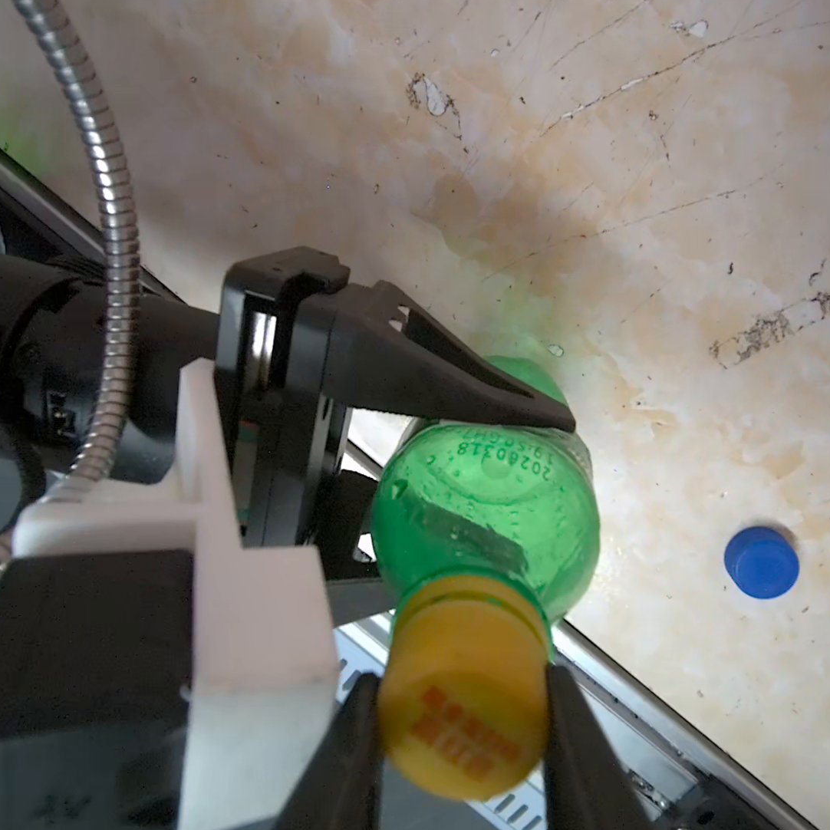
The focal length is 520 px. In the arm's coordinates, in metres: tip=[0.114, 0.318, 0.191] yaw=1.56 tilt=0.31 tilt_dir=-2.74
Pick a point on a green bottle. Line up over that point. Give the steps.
Green bottle: at (486, 527)
Where the gripper would land: (467, 707)
Offset right in the picture ~ 0.000 m
Offset up in the picture ~ 0.020 m
Picture right, in the arm's axes = (cos(yaw), sin(yaw)) = (cos(1.56), sin(1.56)) = (0.011, 1.000)
Picture up, in the arm's axes = (-sin(yaw), cos(yaw)) = (-1.000, 0.011)
Move = offset right * picture right + offset up * picture up = 0.000 * (0.011, 1.000) + 0.020 * (-1.000, 0.011) = (-0.020, 0.000) m
Target = tip + move = (0.114, 0.318) + (-0.020, 0.000) = (0.094, 0.318) m
Length of the move = sqrt((-0.020)**2 + 0.000**2) = 0.02000 m
Lined up already (within 0.02 m)? 0.02000 >= 0.02, so no
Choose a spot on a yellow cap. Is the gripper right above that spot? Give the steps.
Yellow cap: at (461, 696)
Where the gripper would land: (467, 707)
Offset right in the picture ~ 0.000 m
Offset up in the picture ~ 0.013 m
Picture right, in the arm's axes = (cos(yaw), sin(yaw)) = (cos(1.56), sin(1.56)) = (0.011, 1.000)
Picture up, in the arm's axes = (-sin(yaw), cos(yaw)) = (-1.000, 0.011)
Move = offset right * picture right + offset up * picture up = 0.000 * (0.011, 1.000) + 0.013 * (-1.000, 0.011) = (-0.013, 0.000) m
Target = tip + move = (0.114, 0.318) + (-0.013, 0.000) = (0.101, 0.318) m
Length of the move = sqrt((-0.013)**2 + 0.000**2) = 0.013 m
Lined up (within 0.02 m)? 0.013 < 0.02, so yes
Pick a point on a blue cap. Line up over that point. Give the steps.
Blue cap: at (762, 565)
Where the gripper would land: (467, 707)
Offset right in the picture ~ 0.128 m
Offset up in the picture ~ -0.049 m, after correcting for the viewing angle (in raw pixels, the point is above the landing spot)
Picture right, in the arm's axes = (cos(yaw), sin(yaw)) = (cos(1.56), sin(1.56)) = (0.011, 1.000)
Picture up, in the arm's axes = (-sin(yaw), cos(yaw)) = (-1.000, 0.011)
Move = offset right * picture right + offset up * picture up = 0.128 * (0.011, 1.000) + (-0.049) * (-1.000, 0.011) = (0.050, 0.127) m
Target = tip + move = (0.114, 0.318) + (0.050, 0.127) = (0.164, 0.445) m
Length of the move = sqrt(0.050**2 + 0.127**2) = 0.136 m
Lined up already (within 0.02 m)? 0.136 >= 0.02, so no
